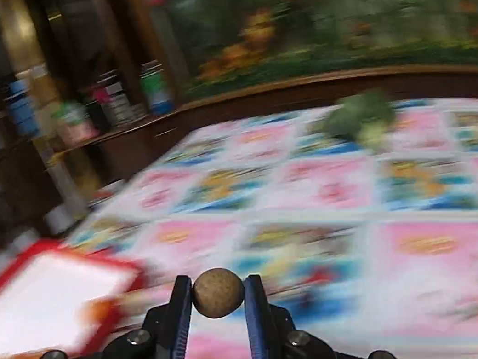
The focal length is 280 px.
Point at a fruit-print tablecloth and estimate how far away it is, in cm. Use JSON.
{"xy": [380, 242], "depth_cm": 22.8}
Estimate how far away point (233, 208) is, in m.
0.366
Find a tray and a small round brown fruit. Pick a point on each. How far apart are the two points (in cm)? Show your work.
Tray: pixel (48, 302), depth: about 30.0 cm
Small round brown fruit: pixel (218, 299), depth: about 11.4 cm
Difference across the image: about 22.5 cm
Depth difference = 30.0 - 11.4 = 18.6 cm
Straight-line distance = sqrt(difference across the image^2 + depth difference^2) = sqrt(22.5^2 + 18.6^2) = 29.2 cm
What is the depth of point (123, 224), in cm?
43.1
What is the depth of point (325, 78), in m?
1.053
